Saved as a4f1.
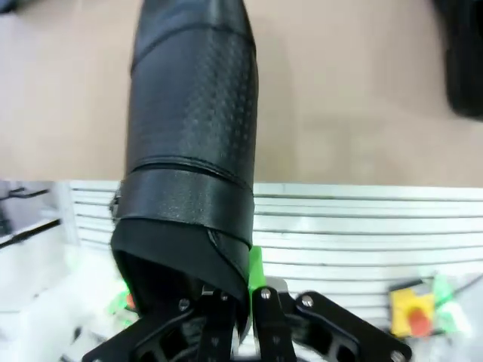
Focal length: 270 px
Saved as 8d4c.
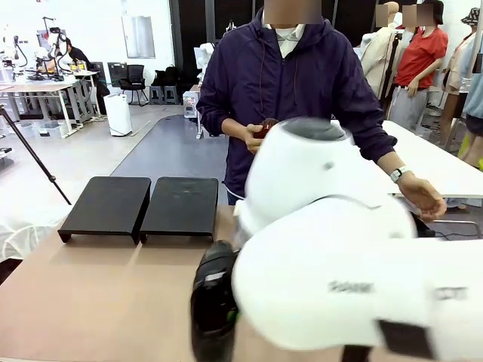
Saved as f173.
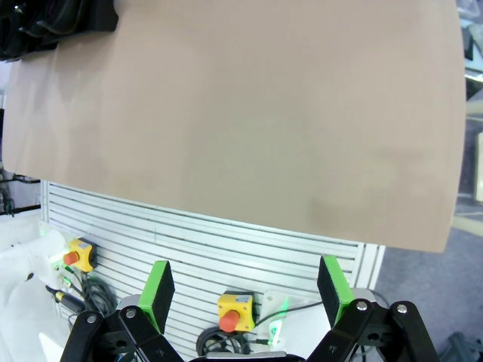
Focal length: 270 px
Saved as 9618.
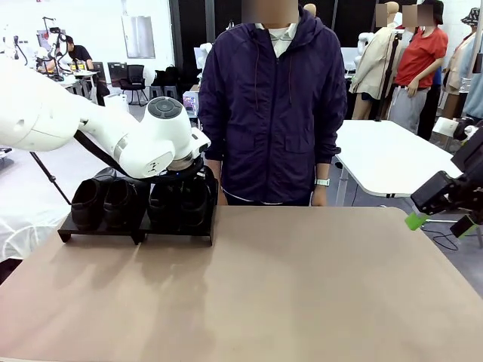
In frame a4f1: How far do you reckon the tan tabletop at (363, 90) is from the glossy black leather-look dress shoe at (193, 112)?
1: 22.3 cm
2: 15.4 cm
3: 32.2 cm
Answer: 1
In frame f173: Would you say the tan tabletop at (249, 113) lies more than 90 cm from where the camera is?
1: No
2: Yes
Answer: 1
